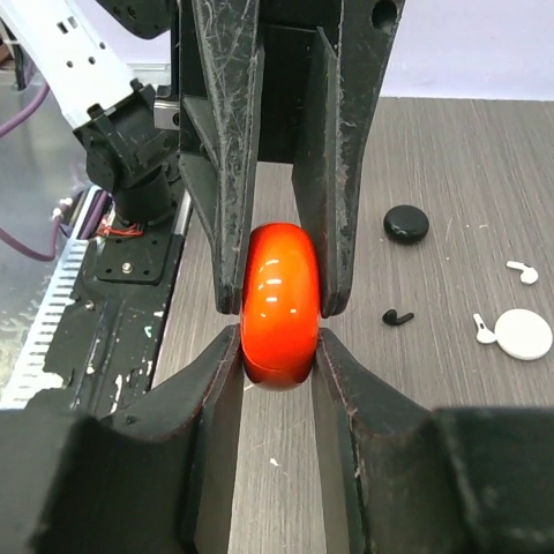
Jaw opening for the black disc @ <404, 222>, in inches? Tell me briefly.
Width-wise, the black disc @ <404, 222> comes in at 1.9 inches.

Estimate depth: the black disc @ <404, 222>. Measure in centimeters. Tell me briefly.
In camera coordinates, the black disc @ <404, 222> has a depth of 48.8 centimeters.

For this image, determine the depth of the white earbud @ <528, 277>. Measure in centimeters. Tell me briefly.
The white earbud @ <528, 277> has a depth from the camera of 46.1 centimeters.

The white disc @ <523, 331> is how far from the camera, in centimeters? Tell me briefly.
The distance between the lens and the white disc @ <523, 331> is 41.5 centimeters.

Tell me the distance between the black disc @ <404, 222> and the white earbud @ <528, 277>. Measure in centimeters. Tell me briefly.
From the black disc @ <404, 222> to the white earbud @ <528, 277> it is 13.7 centimeters.

